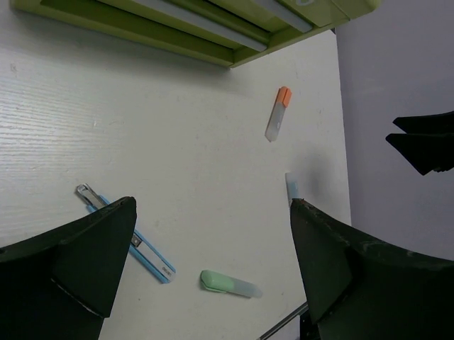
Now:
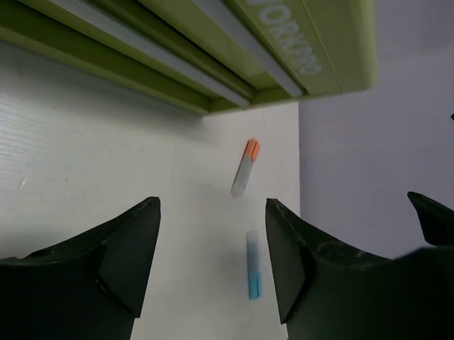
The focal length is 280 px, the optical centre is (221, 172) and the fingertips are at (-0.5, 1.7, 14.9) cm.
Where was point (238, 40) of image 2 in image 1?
out of view
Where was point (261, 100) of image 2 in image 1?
[276, 42]
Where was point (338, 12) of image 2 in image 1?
out of view
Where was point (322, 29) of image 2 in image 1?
out of view
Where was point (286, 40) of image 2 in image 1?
out of view
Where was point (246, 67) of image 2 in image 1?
[259, 15]
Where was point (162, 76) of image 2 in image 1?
[187, 34]
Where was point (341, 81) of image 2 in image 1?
[342, 7]
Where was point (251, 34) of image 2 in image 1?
out of view
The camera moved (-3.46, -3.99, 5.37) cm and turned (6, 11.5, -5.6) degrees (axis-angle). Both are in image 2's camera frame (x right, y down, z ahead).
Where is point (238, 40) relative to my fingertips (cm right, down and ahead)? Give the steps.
In image 1: out of view, so can't triangulate
Depth by eye ≈ 18.2 cm
Right of the camera = (x − centre x) × depth ÷ focal length = (238 − 221) × 18.2 ÷ 280 = 1.1 cm
Down from the camera = (y − centre y) × depth ÷ focal length = (40 − 172) × 18.2 ÷ 280 = -8.6 cm
From the fingertips = (right, down, depth) − fingertips = (1.1, -8.6, 18.2) − (-0.5, 1.7, 14.9) = (1.6, -10.3, 3.3) cm
Is that point where the fingertips would close? no
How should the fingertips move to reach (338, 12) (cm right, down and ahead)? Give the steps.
In image 1: out of view, so can't triangulate
Depth by eye ≈ 15.5 cm
Right of the camera ≈ 6.6 cm
Down from the camera ≈ -9.0 cm
From the fingertips = (right, down, depth) − fingertips = (6.6, -9.0, 15.5) − (-0.5, 1.7, 14.9) = (7.1, -10.7, 0.6) cm
Is that point where the fingertips would close? no
